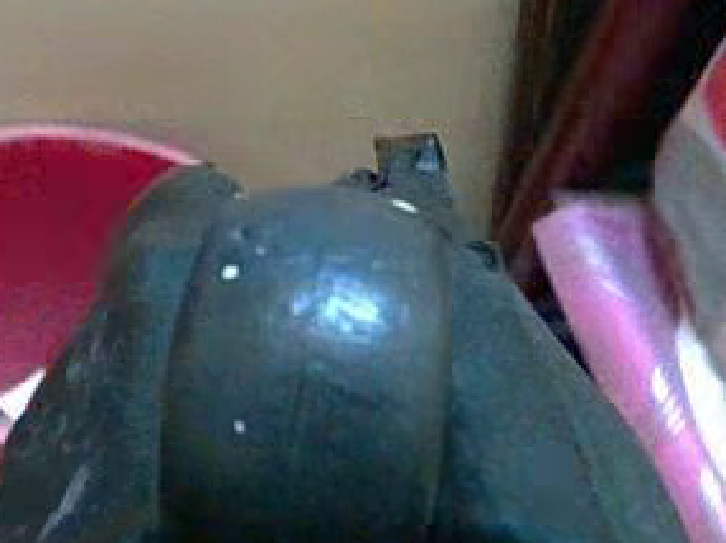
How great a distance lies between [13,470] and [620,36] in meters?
0.610

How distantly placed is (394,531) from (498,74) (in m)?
0.738

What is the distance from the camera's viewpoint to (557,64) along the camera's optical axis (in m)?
0.711

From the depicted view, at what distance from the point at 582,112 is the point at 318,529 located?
646 millimetres

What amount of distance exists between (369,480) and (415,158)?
1.68 inches

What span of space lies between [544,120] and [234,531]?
70.2cm

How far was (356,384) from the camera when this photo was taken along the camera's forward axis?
0.060 metres

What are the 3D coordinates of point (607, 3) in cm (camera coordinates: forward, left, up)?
(63.5, -14.8, 16.3)

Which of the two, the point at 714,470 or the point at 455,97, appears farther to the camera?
the point at 455,97

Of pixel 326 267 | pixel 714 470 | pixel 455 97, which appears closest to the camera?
pixel 326 267

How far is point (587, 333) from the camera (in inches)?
26.05

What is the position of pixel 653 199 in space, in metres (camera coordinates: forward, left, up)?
(0.679, -0.181, 0.048)

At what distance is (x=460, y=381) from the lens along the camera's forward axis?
66 millimetres

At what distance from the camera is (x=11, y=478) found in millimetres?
66

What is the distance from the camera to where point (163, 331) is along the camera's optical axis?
0.065m

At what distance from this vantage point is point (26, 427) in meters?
0.069

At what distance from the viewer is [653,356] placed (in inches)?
24.81

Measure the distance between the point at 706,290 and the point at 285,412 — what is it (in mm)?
598

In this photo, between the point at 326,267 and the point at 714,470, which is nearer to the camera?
the point at 326,267

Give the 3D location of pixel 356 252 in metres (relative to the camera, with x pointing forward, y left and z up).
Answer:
(0.064, 0.000, 0.001)

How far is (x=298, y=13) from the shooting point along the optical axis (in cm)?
70.0

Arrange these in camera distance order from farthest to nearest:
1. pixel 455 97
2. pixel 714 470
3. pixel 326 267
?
pixel 455 97, pixel 714 470, pixel 326 267
